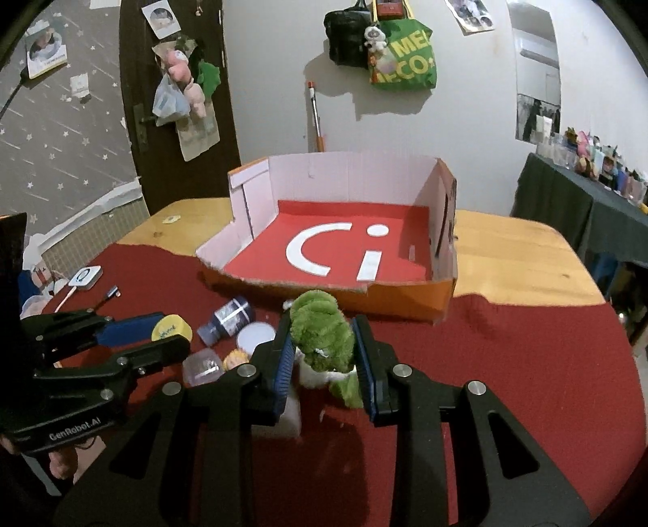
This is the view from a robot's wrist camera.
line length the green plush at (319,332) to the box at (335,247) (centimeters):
24.7
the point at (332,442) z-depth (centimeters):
13.7
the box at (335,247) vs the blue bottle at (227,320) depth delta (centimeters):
12.5
